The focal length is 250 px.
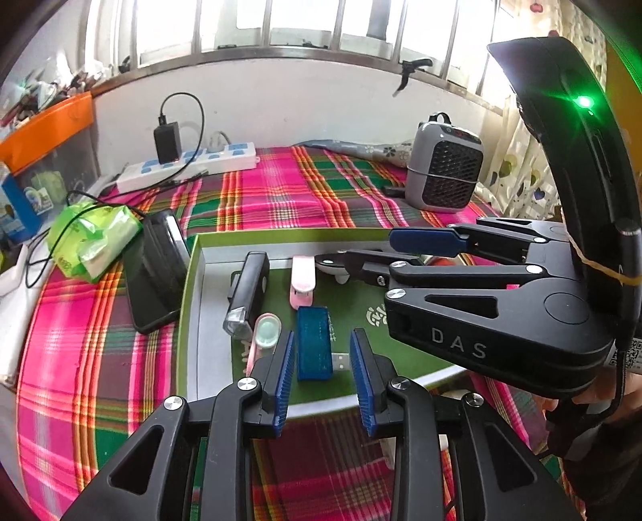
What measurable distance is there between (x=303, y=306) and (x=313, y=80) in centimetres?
44.9

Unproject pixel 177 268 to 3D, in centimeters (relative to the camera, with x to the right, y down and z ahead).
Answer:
(-13.1, -0.4, 20.0)

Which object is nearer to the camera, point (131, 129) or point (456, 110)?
point (131, 129)

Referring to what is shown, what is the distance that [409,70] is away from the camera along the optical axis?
1.222ft

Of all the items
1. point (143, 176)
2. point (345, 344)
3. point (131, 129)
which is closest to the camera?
point (345, 344)

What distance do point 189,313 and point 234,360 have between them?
0.144 ft

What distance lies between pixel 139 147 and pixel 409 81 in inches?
23.61

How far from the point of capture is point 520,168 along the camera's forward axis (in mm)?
418

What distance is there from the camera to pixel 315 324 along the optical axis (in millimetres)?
163

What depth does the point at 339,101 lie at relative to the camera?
0.419m

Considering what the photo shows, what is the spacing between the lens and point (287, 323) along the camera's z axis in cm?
17.8

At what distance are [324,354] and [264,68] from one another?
48.8 centimetres

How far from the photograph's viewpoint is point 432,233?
0.148m

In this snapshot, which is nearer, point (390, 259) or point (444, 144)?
point (390, 259)

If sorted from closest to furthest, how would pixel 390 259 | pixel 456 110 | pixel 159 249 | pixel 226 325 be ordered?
pixel 390 259 < pixel 226 325 < pixel 159 249 < pixel 456 110

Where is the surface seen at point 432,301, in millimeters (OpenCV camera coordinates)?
(40, 10, 81)

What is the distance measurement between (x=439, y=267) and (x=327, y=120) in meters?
0.471

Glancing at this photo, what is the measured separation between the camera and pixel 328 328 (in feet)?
0.537

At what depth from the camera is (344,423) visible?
0.139m

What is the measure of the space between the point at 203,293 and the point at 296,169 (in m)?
0.277

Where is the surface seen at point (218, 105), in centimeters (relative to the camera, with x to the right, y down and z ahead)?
(-19.8, -32.6, 36.9)

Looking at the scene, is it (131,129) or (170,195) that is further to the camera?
(131,129)

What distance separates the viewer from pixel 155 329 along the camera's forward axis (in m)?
0.163
